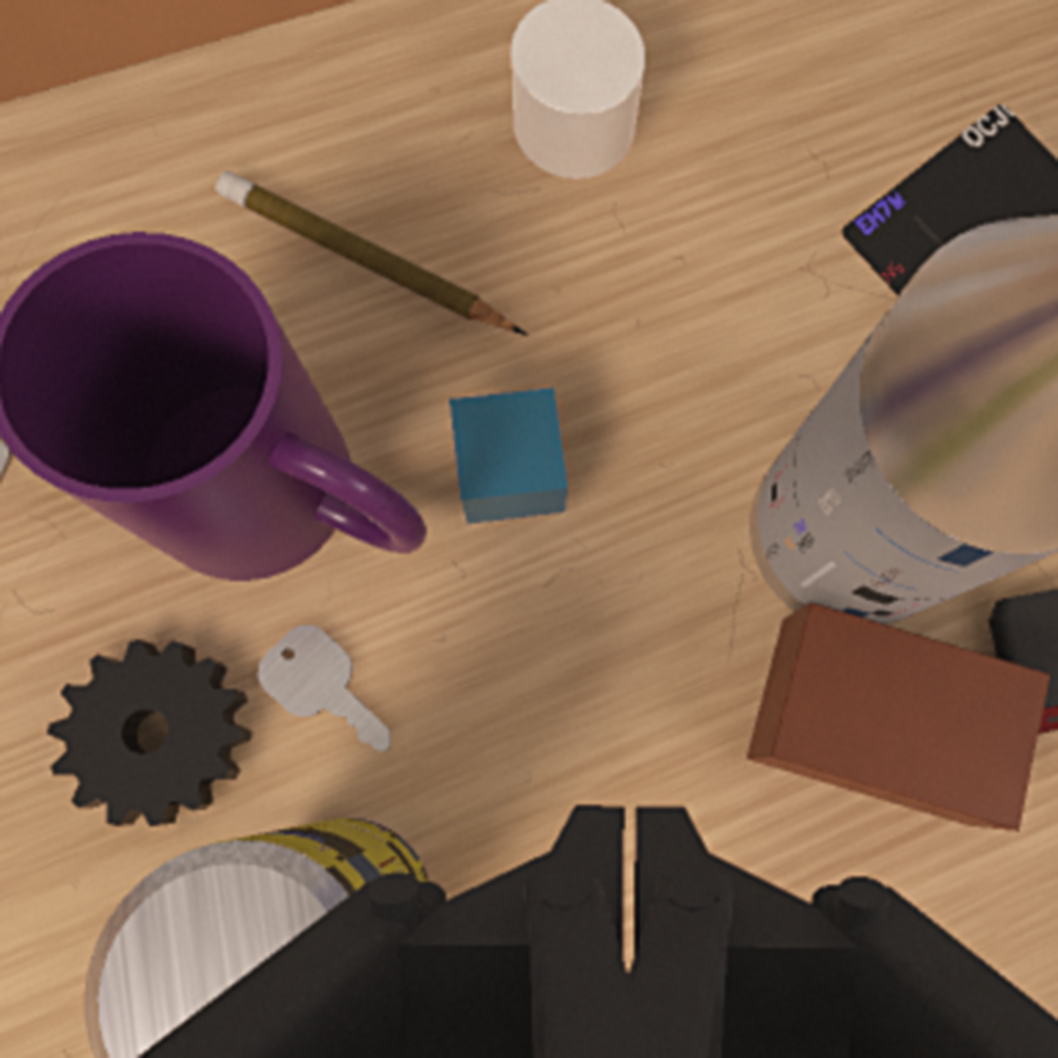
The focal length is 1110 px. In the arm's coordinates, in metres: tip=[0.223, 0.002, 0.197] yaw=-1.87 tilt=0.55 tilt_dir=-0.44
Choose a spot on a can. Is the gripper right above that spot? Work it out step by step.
Can: pixel (221, 921)
Going straight down, the gripper lands at: (567, 814)
Error right in the image: about -0.068 m
Error up in the image: about -0.016 m
Image right, in the arm's axes = (cos(yaw), sin(yaw)) = (cos(-1.87), sin(-1.87)) = (-0.295, -0.956)
Image up, in the arm's axes = (-sin(yaw), cos(yaw)) = (0.956, -0.295)
Move = error right * image right + error up * image up = -0.068 * (-0.295, -0.956) + (-0.016) * (0.956, -0.295) = (0.005, 0.070) m
New position = tip + move = (0.223, 0.002) + (0.005, 0.070) = (0.228, 0.072) m
Length of the move = sqrt(0.005^2 + 0.070^2) = 0.070 m
Lined up (within 0.02 m)? 0.070 >= 0.02, so no
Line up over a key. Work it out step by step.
Key: pixel (318, 681)
Going straight down, the gripper lands at: (567, 814)
Error right in the image: about -0.079 m
Error up in the image: about 0.039 m
Image right, in the arm's axes = (cos(yaw), sin(yaw)) = (cos(-1.87), sin(-1.87)) = (-0.295, -0.956)
Image up, in the arm's axes = (-sin(yaw), cos(yaw)) = (0.956, -0.295)
Move = error right * image right + error up * image up = -0.079 * (-0.295, -0.956) + 0.039 * (0.956, -0.295) = (0.061, 0.064) m
New position = tip + move = (0.223, 0.002) + (0.061, 0.064) = (0.284, 0.066) m
Length of the move = sqrt(0.061^2 + 0.064^2) = 0.088 m
Lined up to begin with (within 0.02 m)? 0.088 >= 0.02, so no
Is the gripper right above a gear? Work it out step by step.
Gear: pixel (119, 717)
Going straight down, the gripper lands at: (567, 814)
Error right in the image: about -0.134 m
Error up in the image: about 0.027 m
Image right, in the arm's axes = (cos(yaw), sin(yaw)) = (cos(-1.87), sin(-1.87)) = (-0.295, -0.956)
Image up, in the arm's axes = (-sin(yaw), cos(yaw)) = (0.956, -0.295)
Move = error right * image right + error up * image up = -0.134 * (-0.295, -0.956) + 0.027 * (0.956, -0.295) = (0.065, 0.120) m
New position = tip + move = (0.223, 0.002) + (0.065, 0.120) = (0.288, 0.122) m
Length of the move = sqrt(0.065^2 + 0.120^2) = 0.136 m
Lined up (within 0.02 m)? 0.136 >= 0.02, so no
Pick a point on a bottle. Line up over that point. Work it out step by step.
Bottle: pixel (1042, 378)
Going straight down, the gripper lands at: (567, 814)
Error right in the image: about 0.077 m
Error up in the image: about 0.080 m
Image right, in the arm's axes = (cos(yaw), sin(yaw)) = (cos(-1.87), sin(-1.87)) = (-0.295, -0.956)
Image up, in the arm's axes = (-sin(yaw), cos(yaw)) = (0.956, -0.295)
Move = error right * image right + error up * image up = 0.077 * (-0.295, -0.956) + 0.080 * (0.956, -0.295) = (0.054, -0.097) m
New position = tip + move = (0.223, 0.002) + (0.054, -0.097) = (0.277, -0.095) m
Length of the move = sqrt(0.054^2 + (-0.097)^2) = 0.111 m
Lined up to begin with (within 0.02 m)? 0.111 >= 0.02, so no
